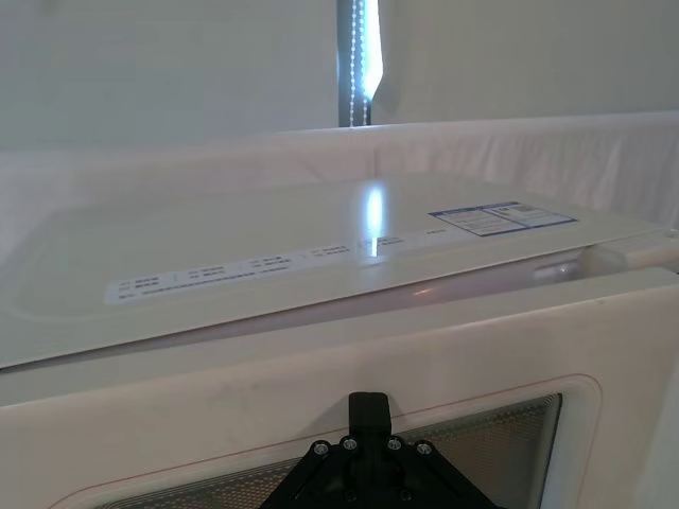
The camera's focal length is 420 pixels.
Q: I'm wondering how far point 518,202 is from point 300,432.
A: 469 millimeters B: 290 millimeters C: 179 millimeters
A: B
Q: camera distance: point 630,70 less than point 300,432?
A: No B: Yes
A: A
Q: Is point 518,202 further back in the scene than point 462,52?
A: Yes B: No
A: B
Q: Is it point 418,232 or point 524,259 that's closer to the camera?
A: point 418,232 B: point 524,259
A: B
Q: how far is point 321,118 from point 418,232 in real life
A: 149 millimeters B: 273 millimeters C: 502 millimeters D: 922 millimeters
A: C
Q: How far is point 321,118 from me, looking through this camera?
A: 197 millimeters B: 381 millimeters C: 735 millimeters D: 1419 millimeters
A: C
